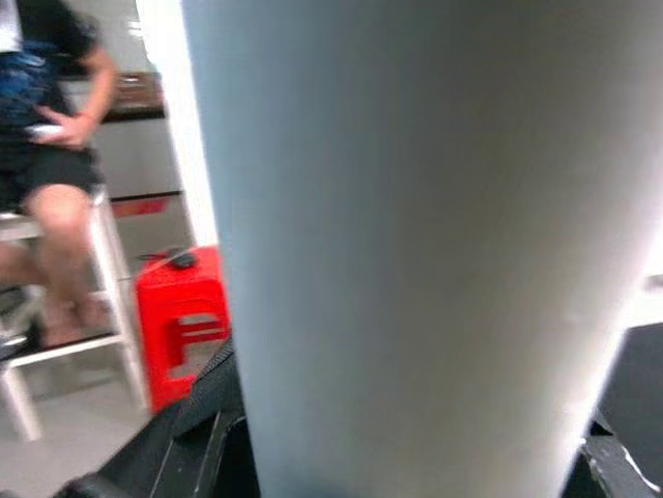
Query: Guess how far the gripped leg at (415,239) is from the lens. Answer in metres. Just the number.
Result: 0.042
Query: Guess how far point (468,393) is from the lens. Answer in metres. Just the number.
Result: 0.050
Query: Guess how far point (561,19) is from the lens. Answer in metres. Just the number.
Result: 0.034
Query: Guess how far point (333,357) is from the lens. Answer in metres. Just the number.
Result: 0.051
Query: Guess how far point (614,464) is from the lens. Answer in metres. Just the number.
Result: 0.061
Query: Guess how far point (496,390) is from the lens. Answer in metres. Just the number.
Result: 0.050
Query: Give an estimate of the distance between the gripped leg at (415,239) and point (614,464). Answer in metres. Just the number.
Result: 0.050
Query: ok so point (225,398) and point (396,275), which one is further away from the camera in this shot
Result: point (225,398)
